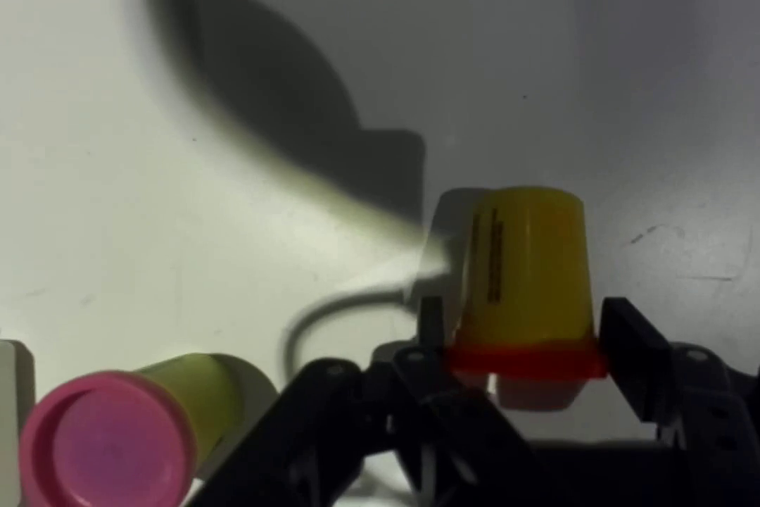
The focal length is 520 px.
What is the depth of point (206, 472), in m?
0.209
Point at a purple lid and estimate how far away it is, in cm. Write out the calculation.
Position in the image: (107, 453)
Opposite edges: (21, 439), (193, 439)
Span in the image = 193 − 21 = 172 px
Real span ≈ 5.0 cm
Distance from the camera = focal length × real span ÷ span in the image = 520 × 5.0 ÷ 172 = 15.1 cm
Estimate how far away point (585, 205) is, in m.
0.194
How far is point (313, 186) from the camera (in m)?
0.200
